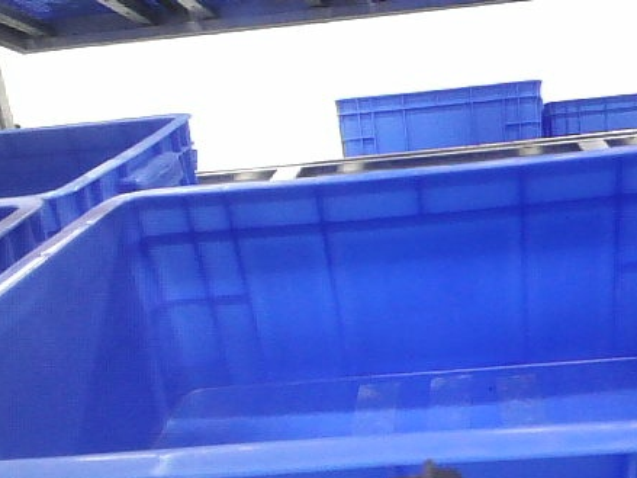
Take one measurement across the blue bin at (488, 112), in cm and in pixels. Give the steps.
Real size ~ 40.5 cm
Edges: (339, 128), (541, 108)
Size in pixels = sqrt((541 - 339)**2 + (128 - 108)**2) = 203 px
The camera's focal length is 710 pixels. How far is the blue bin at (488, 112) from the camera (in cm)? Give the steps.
Depth = focal length * real size / size in pixels = 710 * 40.5 / 203 = 141.7 cm
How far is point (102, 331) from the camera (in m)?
0.443
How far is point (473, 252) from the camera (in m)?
0.498
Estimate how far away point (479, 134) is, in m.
1.429
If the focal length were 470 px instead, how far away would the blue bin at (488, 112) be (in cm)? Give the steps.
Depth = focal length * real size / size in pixels = 470 * 40.5 / 203 = 93.8 cm
